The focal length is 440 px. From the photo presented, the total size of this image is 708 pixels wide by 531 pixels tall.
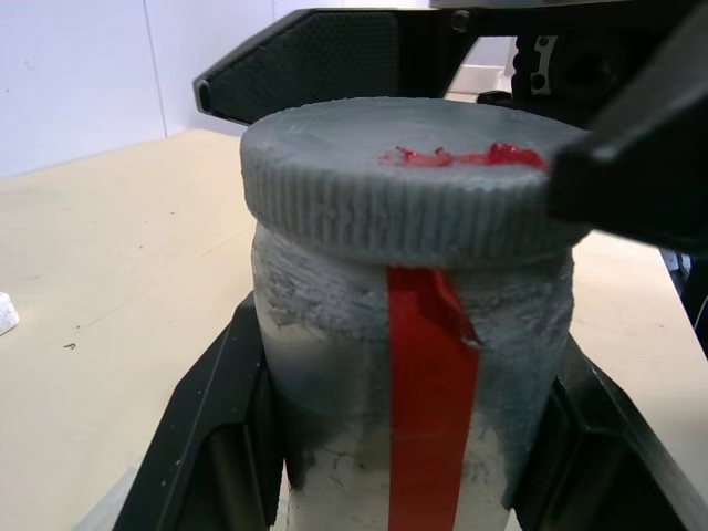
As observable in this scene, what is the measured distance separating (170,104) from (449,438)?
845 mm

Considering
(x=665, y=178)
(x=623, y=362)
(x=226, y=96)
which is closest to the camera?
(x=665, y=178)

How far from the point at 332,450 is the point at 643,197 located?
0.167ft

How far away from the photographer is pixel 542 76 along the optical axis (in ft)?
0.34

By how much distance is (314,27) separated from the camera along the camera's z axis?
0.08m

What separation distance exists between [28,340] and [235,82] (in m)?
0.28

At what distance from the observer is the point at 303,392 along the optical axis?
61 mm

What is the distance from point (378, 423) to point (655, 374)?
276 millimetres

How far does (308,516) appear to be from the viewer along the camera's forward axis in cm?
7.1

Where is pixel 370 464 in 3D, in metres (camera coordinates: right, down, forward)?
(0.002, 0.027, 0.060)

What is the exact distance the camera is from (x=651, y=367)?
0.27m

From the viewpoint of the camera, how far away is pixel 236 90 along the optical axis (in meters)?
0.08

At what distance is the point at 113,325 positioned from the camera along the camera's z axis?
0.29m

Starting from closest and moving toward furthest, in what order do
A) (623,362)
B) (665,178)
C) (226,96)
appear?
(665,178) < (226,96) < (623,362)

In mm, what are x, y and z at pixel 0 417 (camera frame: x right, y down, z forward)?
(-179, 76, 218)

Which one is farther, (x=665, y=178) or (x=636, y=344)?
(x=636, y=344)

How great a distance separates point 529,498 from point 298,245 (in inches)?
2.05

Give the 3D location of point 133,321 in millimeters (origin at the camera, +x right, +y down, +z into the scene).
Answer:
(-150, 37, 295)

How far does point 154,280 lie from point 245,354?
0.31m

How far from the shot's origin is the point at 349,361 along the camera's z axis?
0.06 meters

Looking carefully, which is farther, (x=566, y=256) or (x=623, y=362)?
(x=623, y=362)

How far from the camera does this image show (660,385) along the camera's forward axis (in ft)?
0.83

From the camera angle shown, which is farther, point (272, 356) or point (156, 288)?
point (156, 288)
